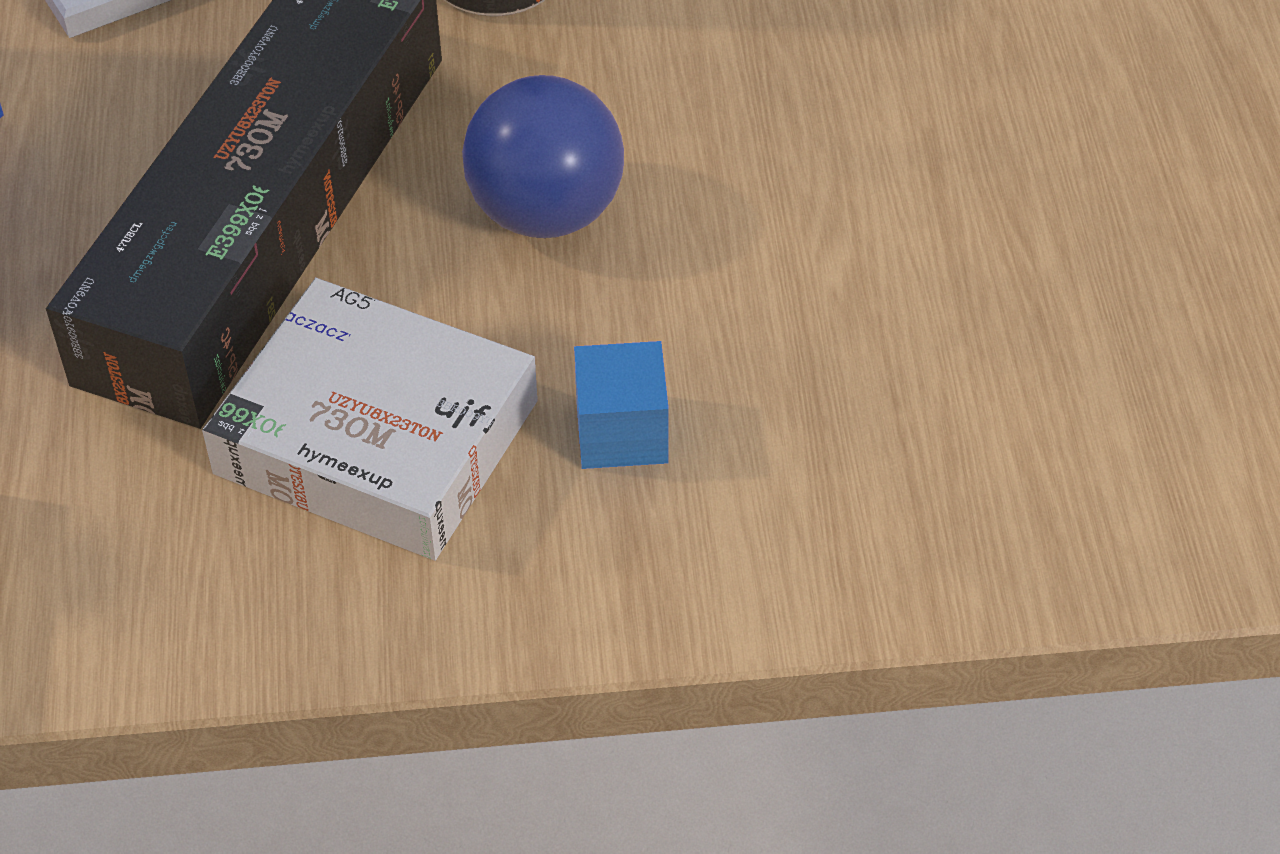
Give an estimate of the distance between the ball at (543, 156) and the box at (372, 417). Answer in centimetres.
approximately 11.1 centimetres
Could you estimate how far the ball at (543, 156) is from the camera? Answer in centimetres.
approximately 81.1 centimetres
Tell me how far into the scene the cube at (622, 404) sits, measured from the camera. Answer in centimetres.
approximately 76.9 centimetres
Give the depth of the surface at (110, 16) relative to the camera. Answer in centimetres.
approximately 92.1 centimetres
